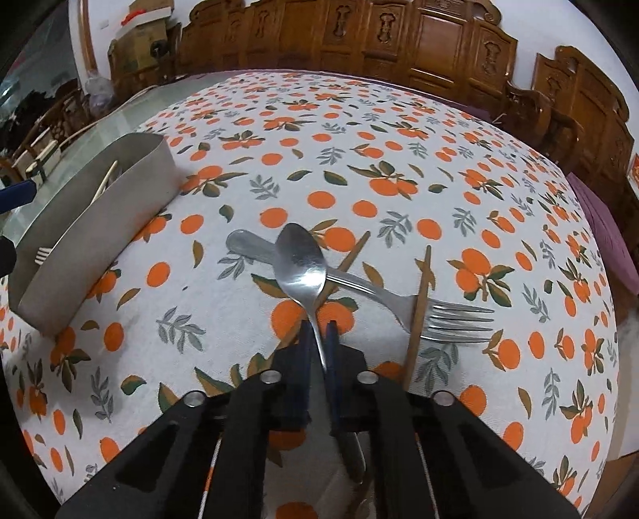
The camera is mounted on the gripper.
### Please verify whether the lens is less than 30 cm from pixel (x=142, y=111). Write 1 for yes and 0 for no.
0

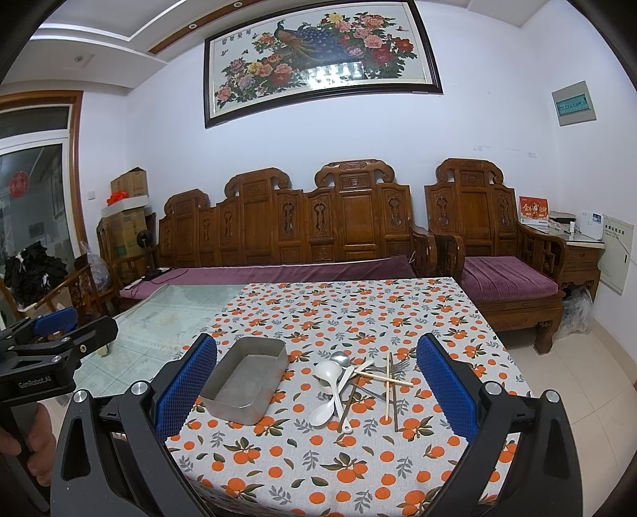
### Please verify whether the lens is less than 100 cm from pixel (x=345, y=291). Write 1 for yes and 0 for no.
1

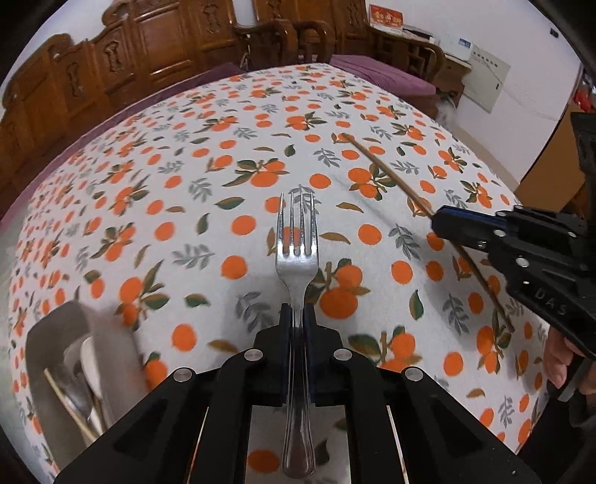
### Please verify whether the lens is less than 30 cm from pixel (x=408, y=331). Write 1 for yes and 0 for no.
1

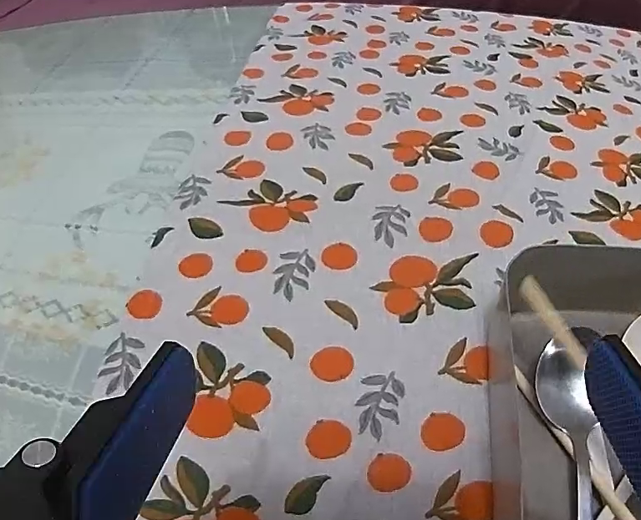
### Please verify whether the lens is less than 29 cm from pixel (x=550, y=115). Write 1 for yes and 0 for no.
0

